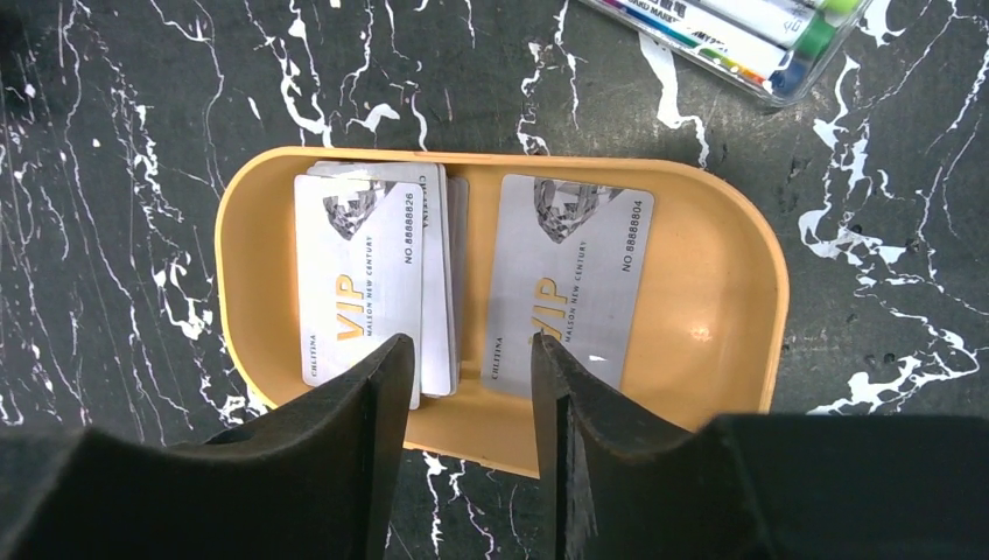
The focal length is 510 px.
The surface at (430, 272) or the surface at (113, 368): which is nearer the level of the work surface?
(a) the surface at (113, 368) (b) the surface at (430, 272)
a
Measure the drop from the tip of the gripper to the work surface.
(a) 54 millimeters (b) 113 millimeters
a
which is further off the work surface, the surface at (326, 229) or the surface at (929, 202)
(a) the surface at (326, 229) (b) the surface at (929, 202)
a
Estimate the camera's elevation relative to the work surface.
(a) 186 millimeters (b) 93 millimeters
a
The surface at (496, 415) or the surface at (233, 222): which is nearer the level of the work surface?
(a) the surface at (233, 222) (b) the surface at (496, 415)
b
